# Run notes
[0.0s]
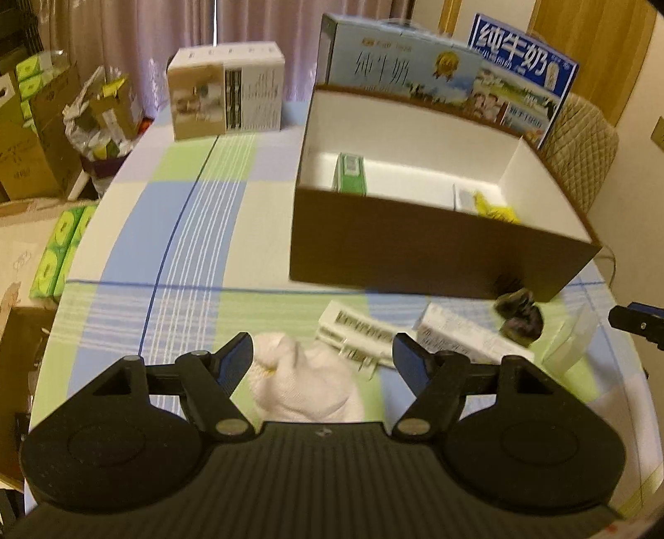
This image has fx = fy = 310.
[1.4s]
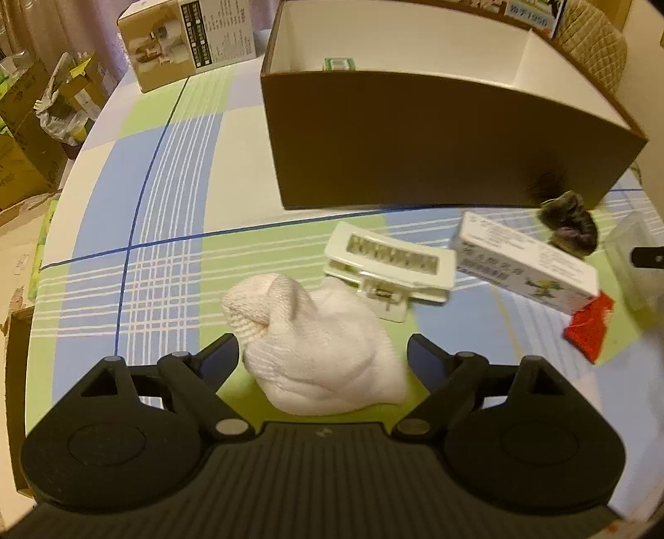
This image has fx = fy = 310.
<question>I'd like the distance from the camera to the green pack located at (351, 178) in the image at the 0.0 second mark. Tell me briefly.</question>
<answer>Maybe 33.7 centimetres.</answer>
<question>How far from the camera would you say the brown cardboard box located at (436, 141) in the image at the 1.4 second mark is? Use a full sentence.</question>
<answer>The camera is 18.3 centimetres from the brown cardboard box located at (436, 141) in the image at the 1.4 second mark.</answer>
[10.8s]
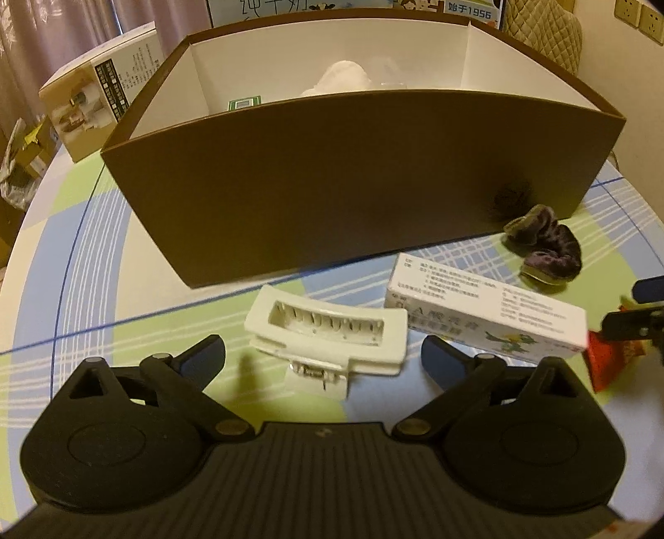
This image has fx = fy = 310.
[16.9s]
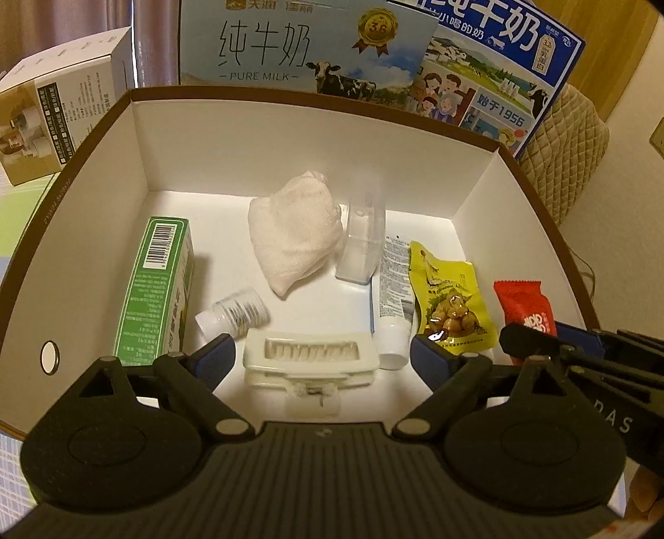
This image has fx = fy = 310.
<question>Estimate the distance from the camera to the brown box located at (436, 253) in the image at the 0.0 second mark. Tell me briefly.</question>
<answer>Around 27.0 centimetres.</answer>
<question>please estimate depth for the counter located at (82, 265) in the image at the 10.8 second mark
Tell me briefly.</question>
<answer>21.7 centimetres.</answer>
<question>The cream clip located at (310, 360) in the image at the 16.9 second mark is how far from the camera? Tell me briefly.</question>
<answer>Roughly 20.2 centimetres from the viewpoint.</answer>
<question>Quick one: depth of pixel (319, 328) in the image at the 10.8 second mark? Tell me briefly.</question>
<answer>I'd estimate 16.9 centimetres.</answer>
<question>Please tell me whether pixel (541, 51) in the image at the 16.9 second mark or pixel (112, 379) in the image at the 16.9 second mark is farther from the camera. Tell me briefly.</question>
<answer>It's pixel (541, 51) in the image at the 16.9 second mark.</answer>
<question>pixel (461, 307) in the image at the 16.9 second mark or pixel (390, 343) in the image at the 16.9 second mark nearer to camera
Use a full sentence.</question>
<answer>I'd say pixel (390, 343) in the image at the 16.9 second mark.</answer>
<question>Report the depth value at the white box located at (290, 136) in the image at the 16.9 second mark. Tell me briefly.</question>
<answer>Somewhere near 24.1 centimetres.</answer>
